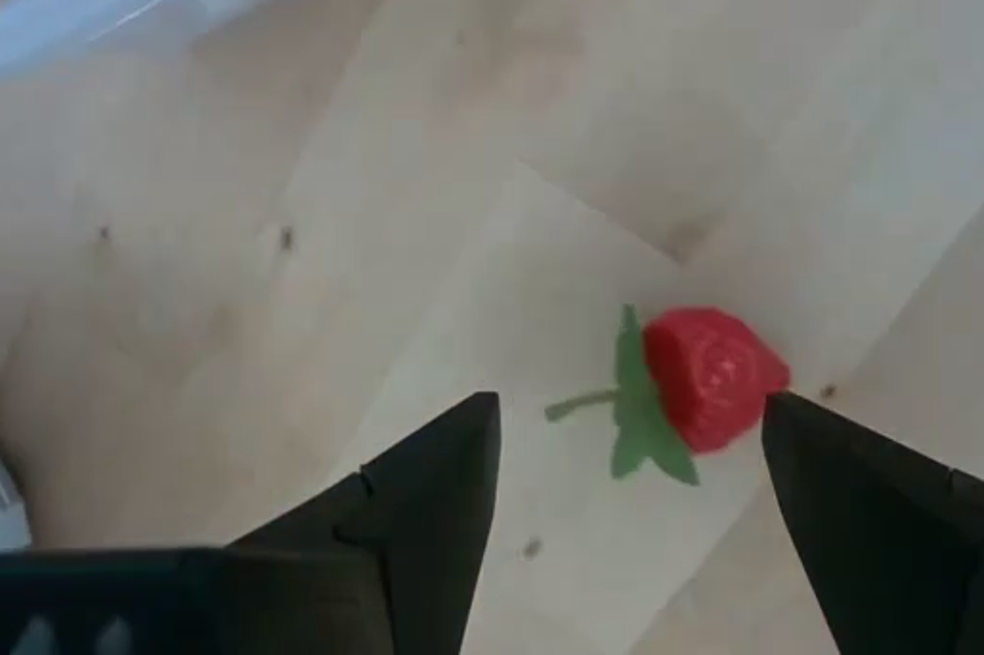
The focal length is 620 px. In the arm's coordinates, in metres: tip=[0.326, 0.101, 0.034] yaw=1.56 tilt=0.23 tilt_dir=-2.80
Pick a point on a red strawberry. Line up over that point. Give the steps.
Red strawberry: at (715, 373)
Spot straight below the gripper: (636, 374)
Error right in the picture: about 0.017 m
Error up in the picture: about 0.004 m
Picture right, in the arm's axes = (cos(yaw), sin(yaw)) = (cos(1.56), sin(1.56)) = (0.011, 1.000)
Picture up, in the arm's axes = (-sin(yaw), cos(yaw)) = (-1.000, 0.011)
Move = error right * picture right + error up * picture up = 0.017 * (0.011, 1.000) + 0.004 * (-1.000, 0.011) = (-0.004, 0.017) m
Target = tip + move = (0.326, 0.101) + (-0.004, 0.017) = (0.322, 0.118) m
Length of the move = sqrt((-0.004)^2 + 0.017^2) = 0.017 m
Lined up before the move (within 0.02 m)? 0.017 < 0.02, so yes
